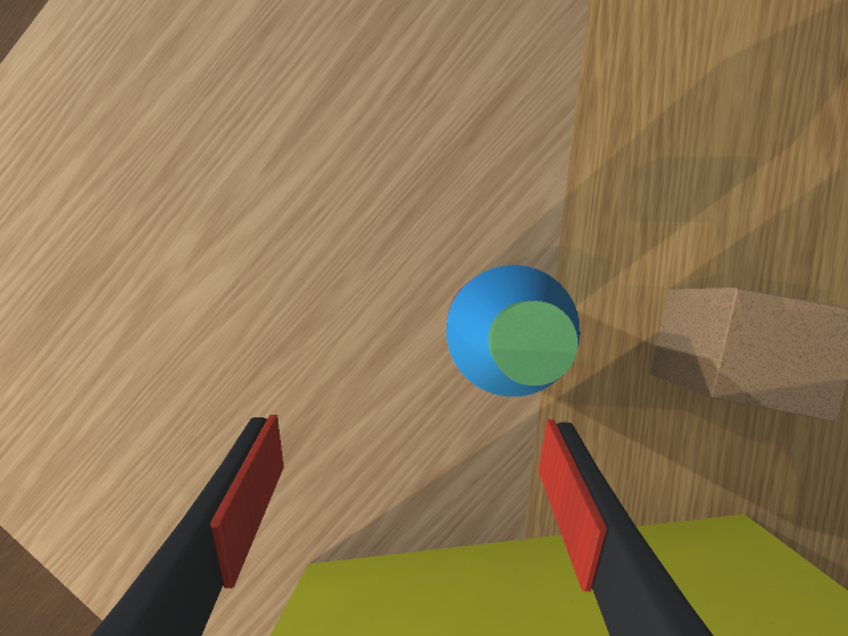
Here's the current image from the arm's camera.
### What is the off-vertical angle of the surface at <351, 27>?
Approx. 90°.

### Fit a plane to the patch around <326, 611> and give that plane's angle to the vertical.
Approx. 0°.

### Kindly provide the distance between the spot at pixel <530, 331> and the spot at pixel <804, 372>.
Approx. 0.195 m.

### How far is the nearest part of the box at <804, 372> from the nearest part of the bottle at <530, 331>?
Approx. 0.091 m.

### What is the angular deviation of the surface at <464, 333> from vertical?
Approx. 28°.

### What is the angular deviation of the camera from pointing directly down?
Approx. 5°.

